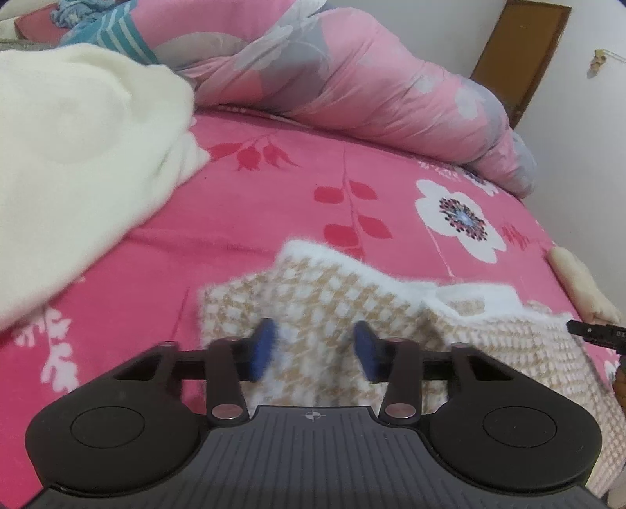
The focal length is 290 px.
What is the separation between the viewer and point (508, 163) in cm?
79.8

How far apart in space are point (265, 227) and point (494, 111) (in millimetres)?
792

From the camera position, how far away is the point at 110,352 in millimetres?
138

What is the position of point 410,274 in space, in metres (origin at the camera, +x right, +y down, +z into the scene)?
(0.110, 0.020, 0.326)

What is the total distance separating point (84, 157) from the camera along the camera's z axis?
19.5cm

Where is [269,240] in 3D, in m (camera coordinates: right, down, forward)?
(-0.043, -0.016, 0.275)

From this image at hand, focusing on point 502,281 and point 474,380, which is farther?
point 502,281

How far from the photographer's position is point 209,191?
29.9cm

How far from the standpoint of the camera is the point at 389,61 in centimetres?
47.1

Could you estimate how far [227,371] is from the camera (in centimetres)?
7.7

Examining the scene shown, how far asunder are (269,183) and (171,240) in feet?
0.543

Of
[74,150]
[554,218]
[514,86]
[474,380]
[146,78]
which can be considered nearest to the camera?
[474,380]

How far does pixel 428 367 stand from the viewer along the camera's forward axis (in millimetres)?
87

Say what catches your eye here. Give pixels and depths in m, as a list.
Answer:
- pink sheet (274, 204): 0.329 m

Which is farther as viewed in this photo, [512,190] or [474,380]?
[512,190]

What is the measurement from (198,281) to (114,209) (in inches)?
3.93

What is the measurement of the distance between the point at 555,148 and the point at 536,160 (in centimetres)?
17.5

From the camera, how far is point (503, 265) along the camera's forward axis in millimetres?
442
